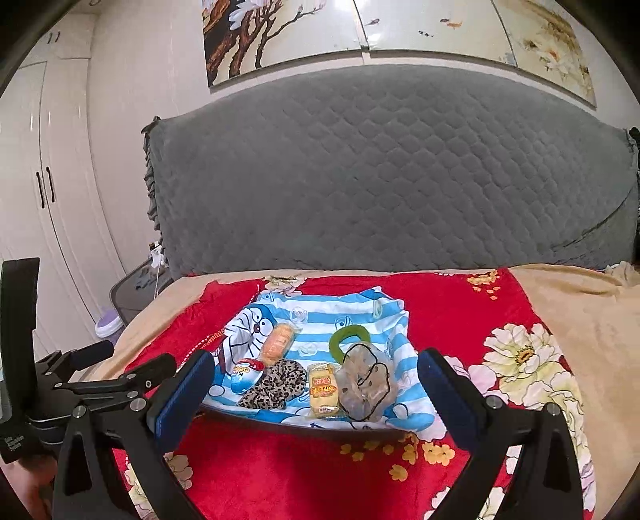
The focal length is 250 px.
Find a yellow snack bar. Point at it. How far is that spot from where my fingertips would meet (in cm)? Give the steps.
Where the fingertips would meet: at (318, 347), depth ~ 12.9 cm
Yellow snack bar: at (323, 390), depth ~ 30.9 cm
Ahead = object depth - fingertip depth = 30.9 - 12.9 = 18.0 cm
Right of the fingertips ~ 0.8 cm
Down from the fingertips ~ 11.4 cm
Total distance = sqrt(ahead**2 + right**2 + down**2) = sqrt(18.0**2 + 0.8**2 + 11.4**2) = 21.3 cm
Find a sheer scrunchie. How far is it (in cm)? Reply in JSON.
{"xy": [365, 382], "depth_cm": 29.2}
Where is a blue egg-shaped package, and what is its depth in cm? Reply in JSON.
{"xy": [245, 375], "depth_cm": 34.0}
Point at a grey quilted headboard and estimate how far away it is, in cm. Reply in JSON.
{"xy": [392, 180], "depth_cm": 57.5}
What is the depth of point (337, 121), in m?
0.549
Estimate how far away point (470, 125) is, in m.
0.462
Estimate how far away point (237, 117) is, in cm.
59.5
